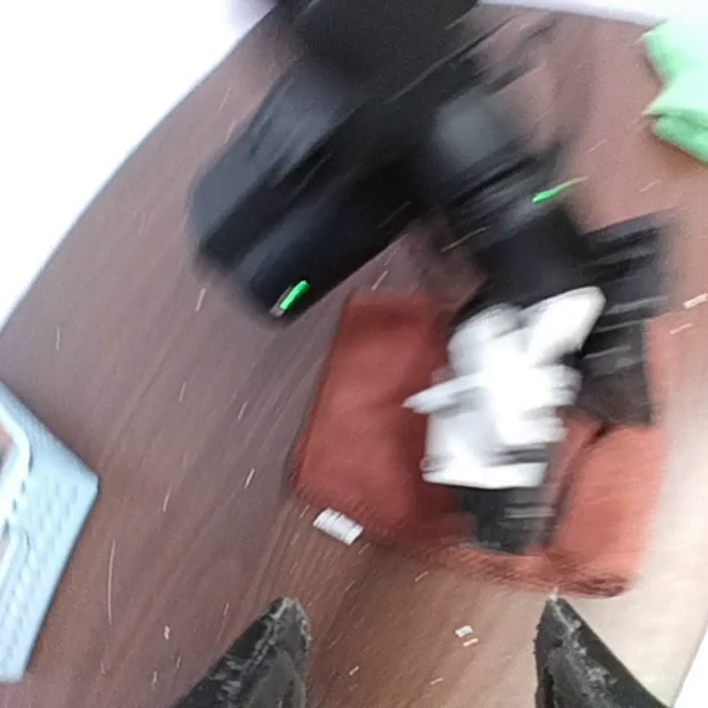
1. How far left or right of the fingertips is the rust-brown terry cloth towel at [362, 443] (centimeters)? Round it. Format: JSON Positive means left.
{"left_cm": 3}
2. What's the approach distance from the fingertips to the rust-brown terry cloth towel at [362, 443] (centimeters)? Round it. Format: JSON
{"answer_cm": 17}
